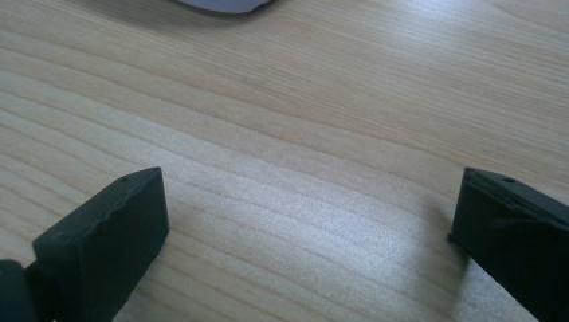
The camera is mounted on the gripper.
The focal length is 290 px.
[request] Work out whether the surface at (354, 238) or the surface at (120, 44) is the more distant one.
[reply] The surface at (120, 44)
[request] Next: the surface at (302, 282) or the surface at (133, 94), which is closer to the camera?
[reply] The surface at (302, 282)
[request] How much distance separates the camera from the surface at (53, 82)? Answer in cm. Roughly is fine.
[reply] Around 12 centimeters
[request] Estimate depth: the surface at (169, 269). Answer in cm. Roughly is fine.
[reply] Around 9 centimeters
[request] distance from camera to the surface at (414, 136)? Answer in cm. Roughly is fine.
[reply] Around 11 centimeters
